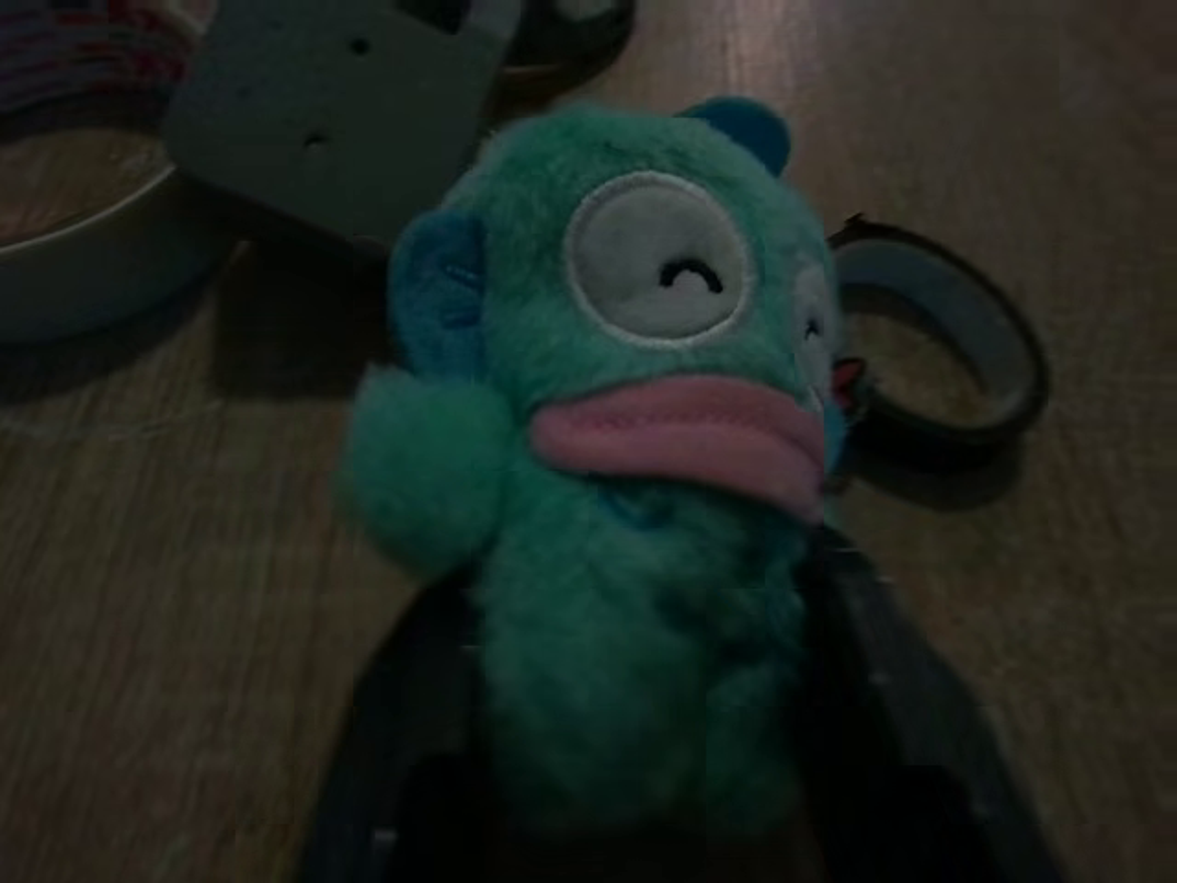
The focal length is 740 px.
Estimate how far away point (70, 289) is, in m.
0.14
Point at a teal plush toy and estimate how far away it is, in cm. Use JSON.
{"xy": [644, 462], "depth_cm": 7.6}
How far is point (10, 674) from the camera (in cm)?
11.6
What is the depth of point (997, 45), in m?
0.19
